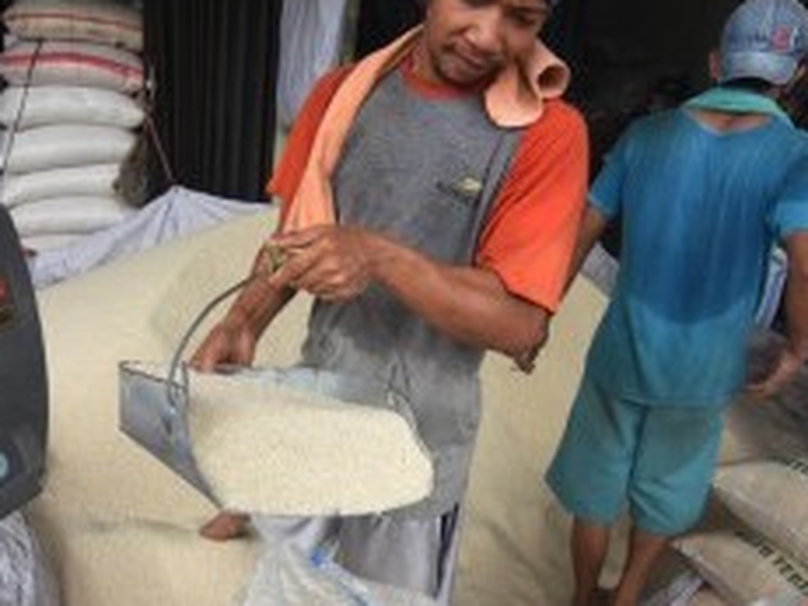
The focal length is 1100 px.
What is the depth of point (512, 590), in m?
2.760
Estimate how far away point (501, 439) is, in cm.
297.2
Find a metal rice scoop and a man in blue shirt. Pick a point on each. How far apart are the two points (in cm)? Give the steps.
Metal rice scoop: pixel (173, 397), depth ≈ 139.3 cm
Man in blue shirt: pixel (694, 295), depth ≈ 243.6 cm
Gap in the image plane ≈ 101.7 cm
Depth gap = 243.6 - 139.3 = 104.3 cm
Distance = √(gap in the image plane² + depth gap²) = √(101.7² + 104.3²) = 145.7 cm
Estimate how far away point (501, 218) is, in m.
1.635
